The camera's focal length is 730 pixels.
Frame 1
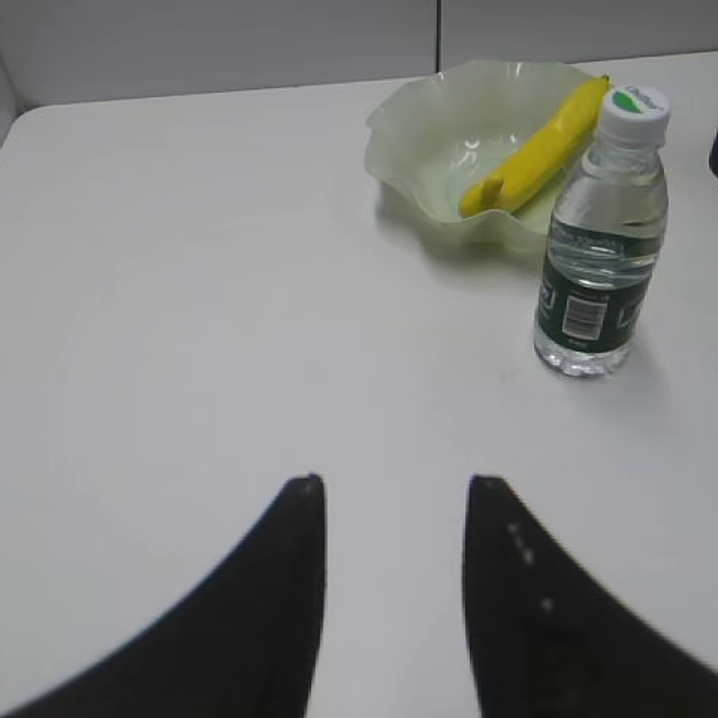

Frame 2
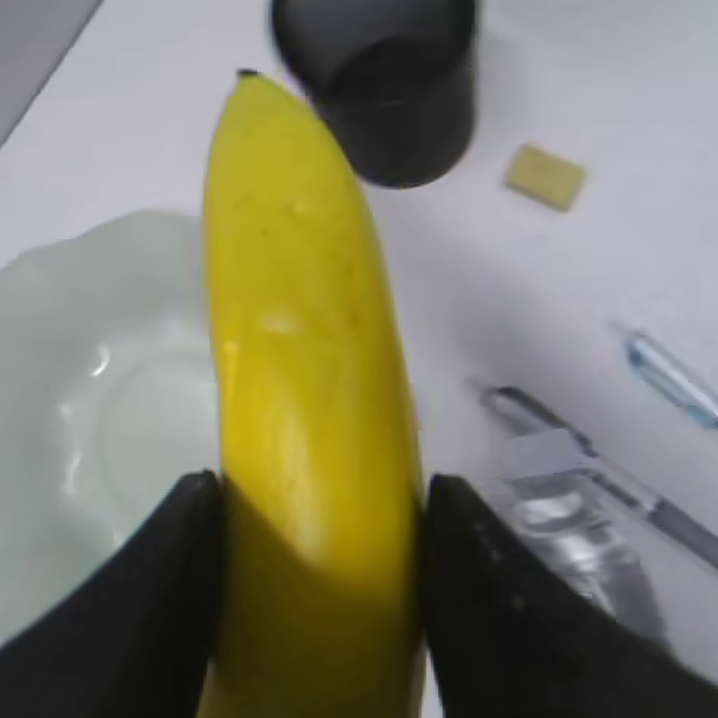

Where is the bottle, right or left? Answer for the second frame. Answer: right
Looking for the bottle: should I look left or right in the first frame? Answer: right
